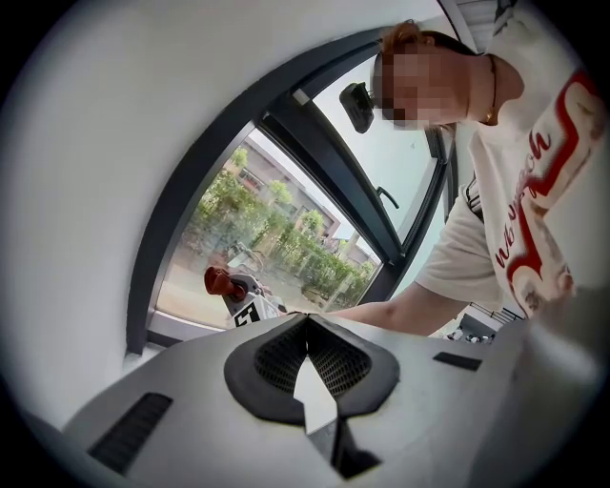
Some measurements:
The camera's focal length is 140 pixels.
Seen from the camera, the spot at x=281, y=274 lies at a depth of 19.9 inches.
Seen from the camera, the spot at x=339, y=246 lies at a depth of 23.1 inches.
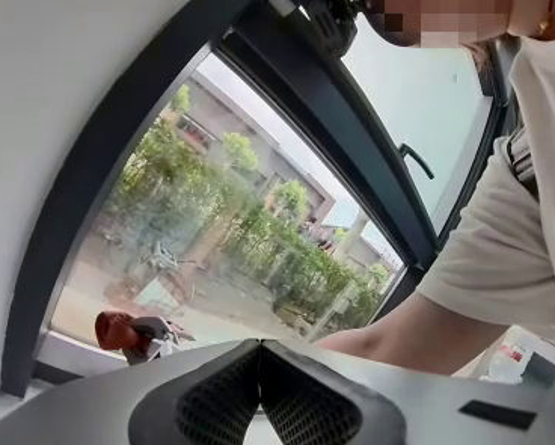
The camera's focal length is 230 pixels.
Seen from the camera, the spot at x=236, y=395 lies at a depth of 3.2 inches.
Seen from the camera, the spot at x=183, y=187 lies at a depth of 14.7 inches.
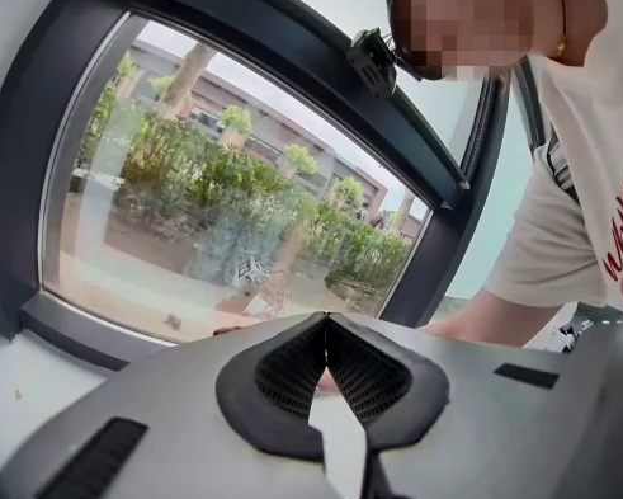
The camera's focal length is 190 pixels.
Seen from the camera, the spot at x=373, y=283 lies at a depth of 22.5 inches.
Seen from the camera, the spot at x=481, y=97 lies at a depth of 14.1 inches.
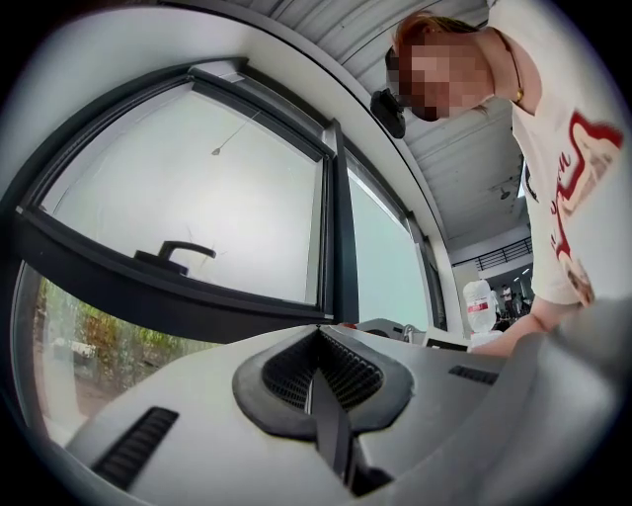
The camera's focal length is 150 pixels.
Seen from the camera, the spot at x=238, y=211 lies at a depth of 15.3 inches.
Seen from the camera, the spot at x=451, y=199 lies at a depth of 81.6 inches.
